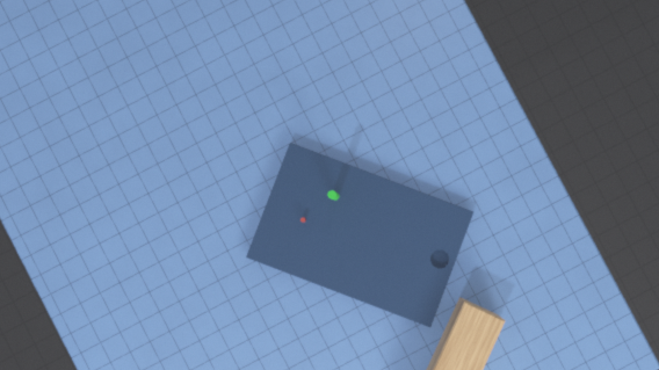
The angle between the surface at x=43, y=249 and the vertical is 90°.
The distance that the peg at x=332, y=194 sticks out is 5.1 cm.
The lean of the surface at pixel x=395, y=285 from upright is 90°.
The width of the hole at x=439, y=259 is 1.8 cm.
